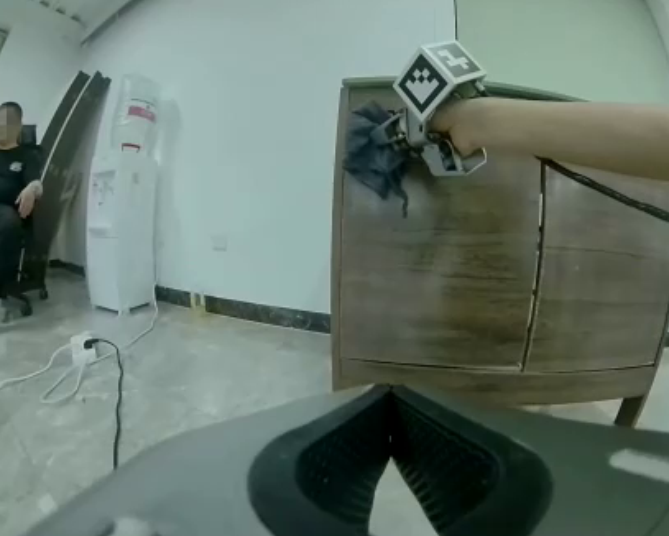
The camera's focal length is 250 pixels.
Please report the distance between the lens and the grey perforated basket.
This image doesn't seem to have a grey perforated basket in it.
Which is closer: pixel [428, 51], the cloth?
Should be pixel [428, 51].
